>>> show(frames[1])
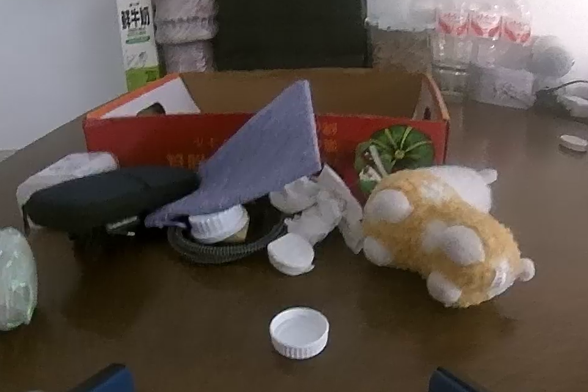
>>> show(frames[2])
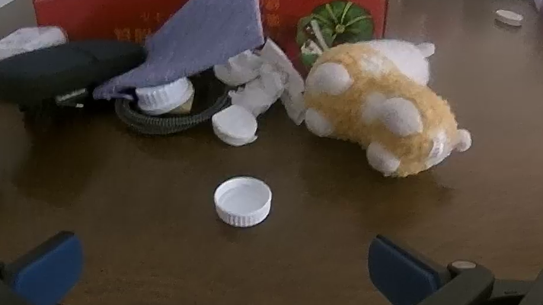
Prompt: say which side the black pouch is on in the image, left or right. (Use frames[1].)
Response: left

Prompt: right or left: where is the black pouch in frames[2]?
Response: left

